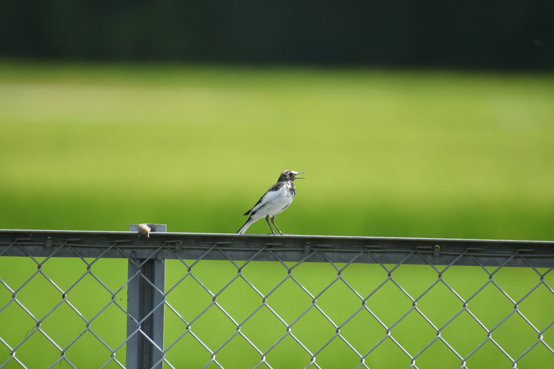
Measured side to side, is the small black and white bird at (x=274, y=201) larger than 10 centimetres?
no
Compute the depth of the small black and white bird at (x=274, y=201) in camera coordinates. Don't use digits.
one hundred eight centimetres
